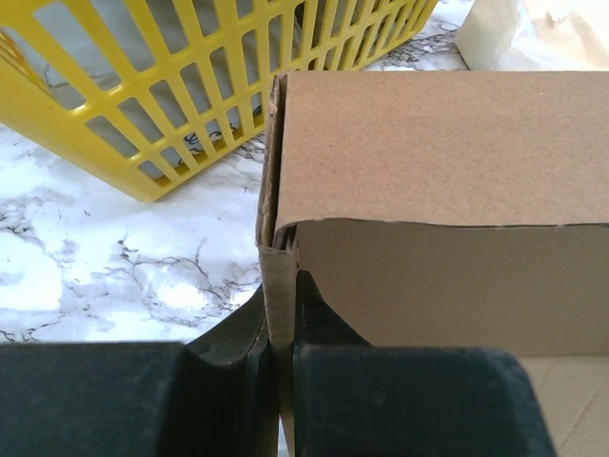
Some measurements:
1. Is the spot at pixel (360, 67) nearer than 20 centimetres to the camera or not? Return a boolean.
false
2. Tell me the distance from the camera to the spot at pixel (498, 204).
7.1 centimetres.
3. Depth estimate for the spot at pixel (72, 56), please.
12.9 centimetres, roughly.
4. Nearer to camera: the spot at pixel (83, 258), or the spot at pixel (365, 275)?
The spot at pixel (365, 275) is nearer.
5. Farther one, the spot at pixel (246, 29) or the spot at pixel (430, 130)?
I think the spot at pixel (246, 29).
6. How far is the spot at pixel (498, 204) away from the spot at pixel (430, 130)?
About 2.3 centimetres apart.
